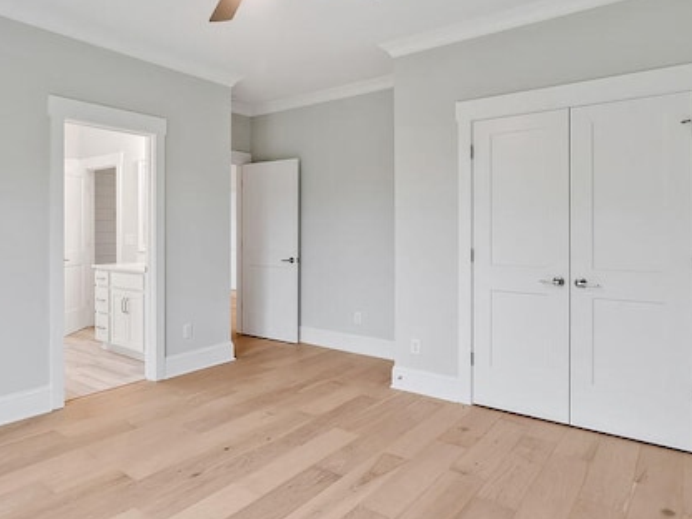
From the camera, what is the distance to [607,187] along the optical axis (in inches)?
128

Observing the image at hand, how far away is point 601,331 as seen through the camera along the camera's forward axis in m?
3.33

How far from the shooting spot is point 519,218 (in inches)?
139

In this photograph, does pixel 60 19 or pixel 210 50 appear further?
pixel 210 50

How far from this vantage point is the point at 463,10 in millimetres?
3338

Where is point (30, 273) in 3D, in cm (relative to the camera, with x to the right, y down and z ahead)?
(-212, 10, 303)

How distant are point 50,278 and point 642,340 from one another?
12.4 ft

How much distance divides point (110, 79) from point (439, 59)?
2.53 m

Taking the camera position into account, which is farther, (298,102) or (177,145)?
(298,102)

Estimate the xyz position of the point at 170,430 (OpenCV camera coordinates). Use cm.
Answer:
(-112, 108, 303)

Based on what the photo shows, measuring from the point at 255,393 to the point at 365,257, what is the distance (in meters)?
1.89

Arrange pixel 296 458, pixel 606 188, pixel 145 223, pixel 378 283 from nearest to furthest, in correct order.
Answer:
pixel 296 458 < pixel 606 188 < pixel 145 223 < pixel 378 283

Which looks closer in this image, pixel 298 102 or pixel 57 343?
pixel 57 343

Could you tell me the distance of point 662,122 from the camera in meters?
3.09

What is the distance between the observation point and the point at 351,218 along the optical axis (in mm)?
5106

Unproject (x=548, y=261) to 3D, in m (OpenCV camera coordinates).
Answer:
(1.30, 0.00, 3.45)

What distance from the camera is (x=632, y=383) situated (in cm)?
326

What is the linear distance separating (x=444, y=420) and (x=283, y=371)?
1509 mm

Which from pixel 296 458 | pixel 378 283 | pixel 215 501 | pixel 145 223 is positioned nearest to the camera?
pixel 215 501

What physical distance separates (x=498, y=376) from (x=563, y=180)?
1406mm

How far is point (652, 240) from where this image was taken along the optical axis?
3160 millimetres

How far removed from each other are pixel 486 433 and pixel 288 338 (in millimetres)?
2654

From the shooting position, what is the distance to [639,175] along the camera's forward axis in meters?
3.17
